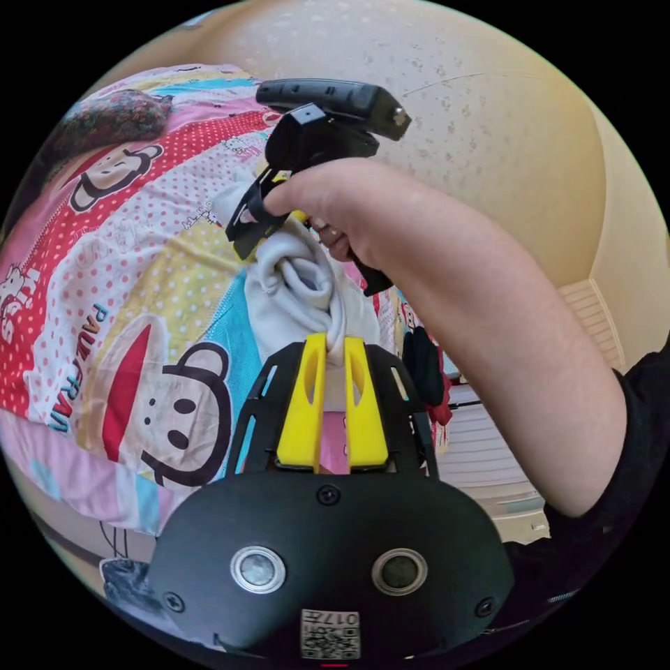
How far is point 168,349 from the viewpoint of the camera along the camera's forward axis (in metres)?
0.206

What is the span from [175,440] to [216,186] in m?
0.471

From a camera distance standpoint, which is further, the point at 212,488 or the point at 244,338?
the point at 244,338

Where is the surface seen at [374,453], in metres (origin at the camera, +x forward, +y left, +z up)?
(0.063, -0.013, -0.040)

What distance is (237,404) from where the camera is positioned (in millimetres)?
270

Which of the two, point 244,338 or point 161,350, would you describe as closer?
point 161,350

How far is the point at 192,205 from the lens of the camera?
24.5 centimetres

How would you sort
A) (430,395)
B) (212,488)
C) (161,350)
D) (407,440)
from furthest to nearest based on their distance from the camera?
(430,395) > (161,350) > (407,440) > (212,488)

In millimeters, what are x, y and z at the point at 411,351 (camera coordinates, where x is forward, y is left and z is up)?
(827, -325, -41)

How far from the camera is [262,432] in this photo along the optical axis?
0.067 metres

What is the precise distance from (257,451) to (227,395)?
0.803 ft

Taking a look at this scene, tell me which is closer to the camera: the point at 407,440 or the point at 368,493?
the point at 368,493

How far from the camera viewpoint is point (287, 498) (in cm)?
4.4

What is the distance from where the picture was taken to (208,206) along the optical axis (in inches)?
10.86

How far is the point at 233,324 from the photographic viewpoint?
0.296 metres

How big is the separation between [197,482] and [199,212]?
1.423 ft

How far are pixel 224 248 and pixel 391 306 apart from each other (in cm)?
70.1

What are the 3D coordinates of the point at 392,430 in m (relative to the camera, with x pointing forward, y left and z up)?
(0.070, -0.021, -0.034)

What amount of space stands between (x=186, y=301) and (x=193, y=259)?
0.075m

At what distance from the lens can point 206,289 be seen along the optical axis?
0.267m

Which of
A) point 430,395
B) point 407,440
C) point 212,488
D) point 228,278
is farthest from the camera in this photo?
point 430,395

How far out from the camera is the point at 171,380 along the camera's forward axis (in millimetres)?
200

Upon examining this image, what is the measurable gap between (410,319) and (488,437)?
235.9cm
